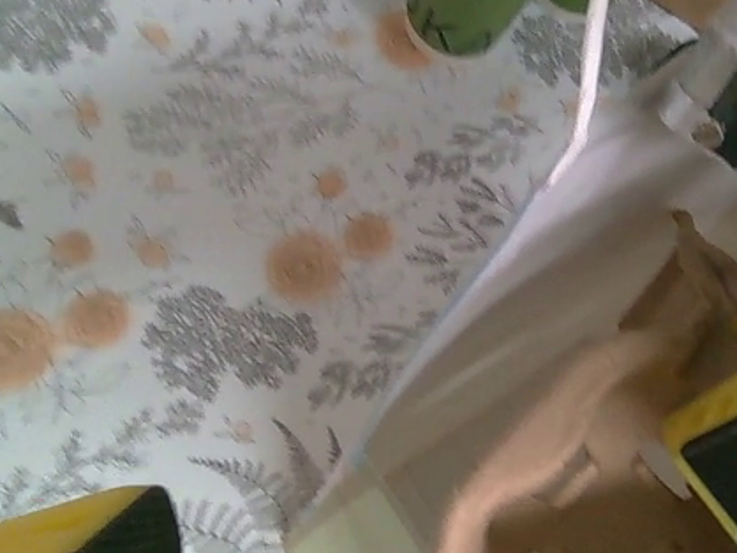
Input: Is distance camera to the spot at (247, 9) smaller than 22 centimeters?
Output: no
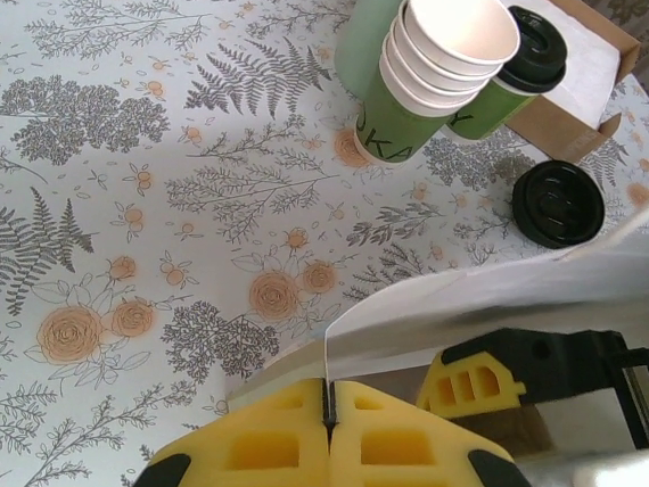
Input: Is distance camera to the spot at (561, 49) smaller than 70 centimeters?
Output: yes
